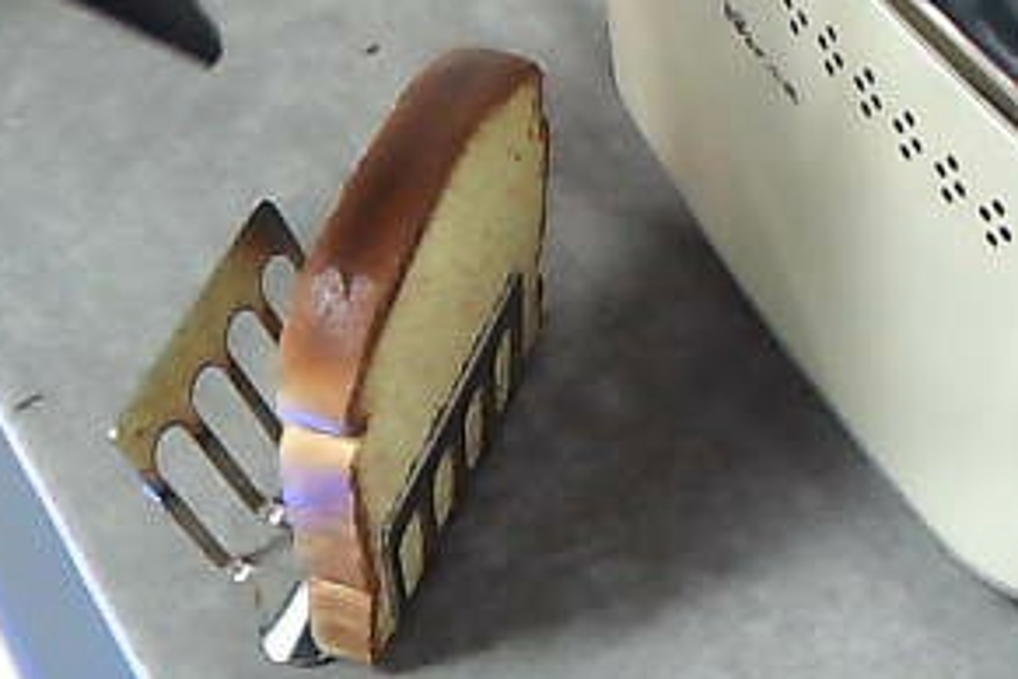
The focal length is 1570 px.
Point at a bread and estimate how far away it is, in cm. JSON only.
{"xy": [414, 313], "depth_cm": 32.7}
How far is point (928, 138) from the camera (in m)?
0.301
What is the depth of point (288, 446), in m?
0.320
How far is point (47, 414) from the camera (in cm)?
44.8
